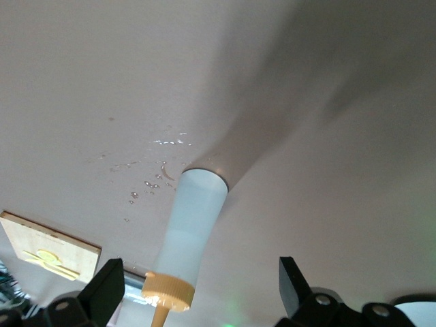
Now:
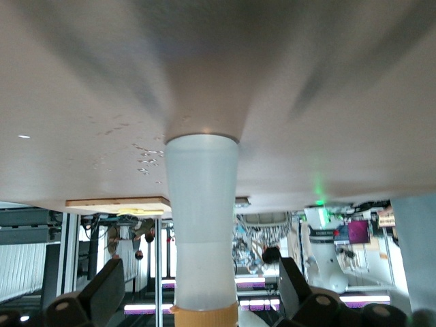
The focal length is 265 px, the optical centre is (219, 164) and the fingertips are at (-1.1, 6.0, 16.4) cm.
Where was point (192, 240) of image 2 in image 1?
[183, 229]
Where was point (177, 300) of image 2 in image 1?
[154, 268]
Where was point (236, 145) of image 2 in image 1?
[226, 194]
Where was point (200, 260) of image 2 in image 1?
[185, 245]
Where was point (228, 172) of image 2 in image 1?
[218, 206]
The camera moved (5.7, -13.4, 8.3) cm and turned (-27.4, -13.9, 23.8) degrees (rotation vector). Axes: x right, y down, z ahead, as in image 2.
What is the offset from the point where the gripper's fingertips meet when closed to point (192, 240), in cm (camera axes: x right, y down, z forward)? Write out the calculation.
Same point in image 1: (183, 229)
Lens distortion: small
With the camera's turn undone = (183, 229) rotated by (27.4, 13.9, -23.8) degrees = (250, 98)
Parallax in y = 98 − 240 = -142 px
Pixels from centre = 98 − 164 = -66 px
Depth = (focal length × move down − pixels from centre × move ahead) / parallax = (265 × (-13.4) − (-66) × 8.3) / (-142) = (-3551 − (-547.8)) / (-142) = -3003.2 / (-142) = 21.1 cm
Right of the camera = (x − centre x) × depth / focal length = (192 − 219) × 21.1 / 265 = -2.1 cm
Down from the camera = (y − centre y) × depth / focal length = (240 − 164) × 21.1 / 265 = 6.1 cm
From the fingertips = (right, down, depth) − fingertips = (-2.1, 6.1, 21.1) − (-1.1, 6.0, 16.4) = (-1.0, 0.1, 4.7) cm
Between the fingers? no
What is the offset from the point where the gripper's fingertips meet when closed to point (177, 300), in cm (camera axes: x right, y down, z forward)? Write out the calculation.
Same point in image 1: (154, 268)
Lens distortion: small
With the camera's turn undone = (154, 268) rotated by (27.4, 13.9, -23.8) degrees = (239, 141)
Parallax in y = 141 − 300 = -159 px
Pixels from centre = 141 − 164 = -23 px
Depth = (focal length × move down − pixels from centre × move ahead) / parallax = (265 × (-13.4) − (-23) × 8.3) / (-159) = (-3551 − (-190.9)) / (-159) = -3360.1 / (-159) = 21.1 cm
Right of the camera ≈ -3.4 cm
Down from the camera ≈ 11.0 cm
From the fingertips = (right, down, depth) − fingertips = (-3.4, 11.0, 21.1) − (-1.1, 6.0, 16.4) = (-2.3, 5.0, 4.7) cm
Between the fingers? no
